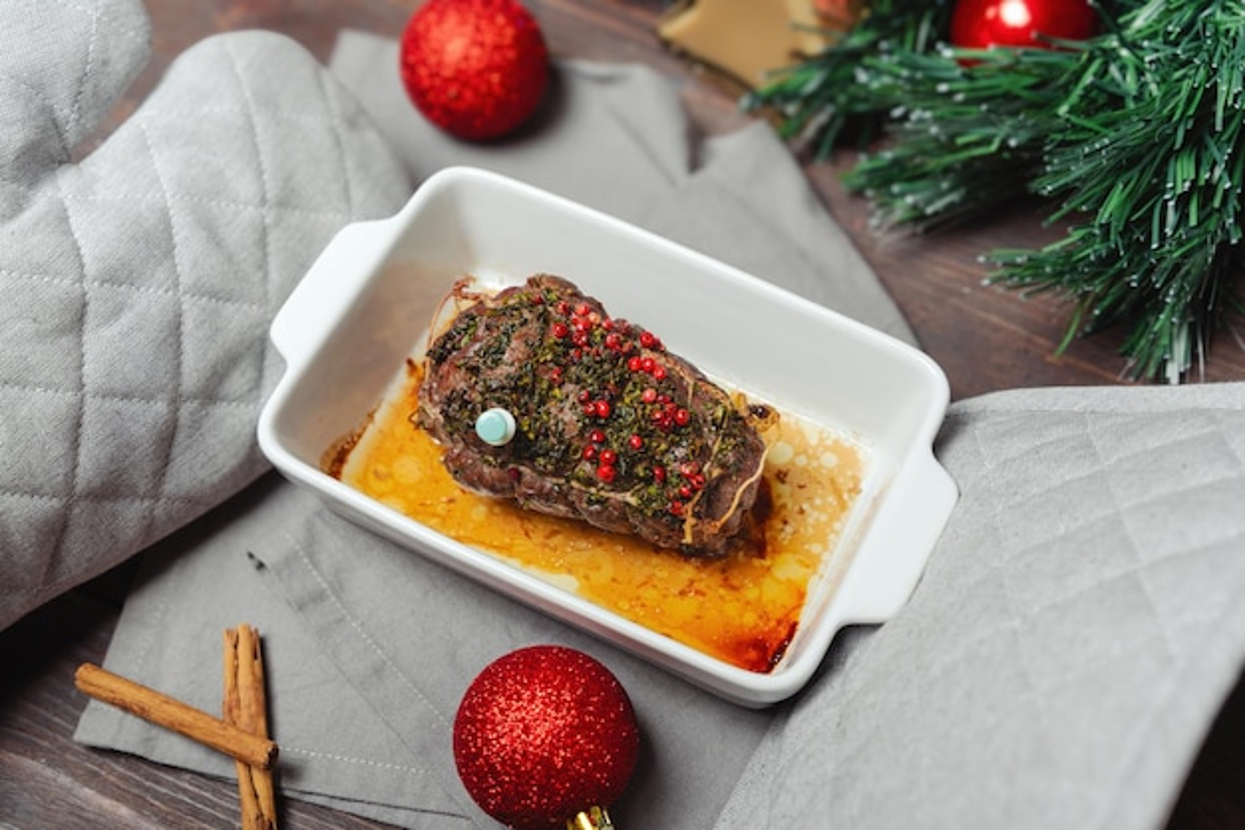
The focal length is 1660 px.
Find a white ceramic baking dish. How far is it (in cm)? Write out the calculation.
Pixel: (653, 293)
Endpoints: (301, 287), (951, 502)
Size in pixels = √((951 − 301)² + (502 − 287)²) = 685 px
True size ≈ 24.8 cm
Distance from the camera = focal length × true size ÷ size in pixels = 1660 × 24.8 ÷ 685 = 60.1 cm
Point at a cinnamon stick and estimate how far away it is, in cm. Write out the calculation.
Pixel: (176, 715)
Endpoints: (76, 673), (275, 759)
Size in pixels = √((275 − 76)² + (759 − 673)²) = 217 px
True size ≈ 7.5 cm
Distance from the camera = focal length × true size ÷ size in pixels = 1660 × 7.5 ÷ 217 = 57.4 cm
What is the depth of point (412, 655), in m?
0.60
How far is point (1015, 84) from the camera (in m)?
0.61
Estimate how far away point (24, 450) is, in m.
0.56
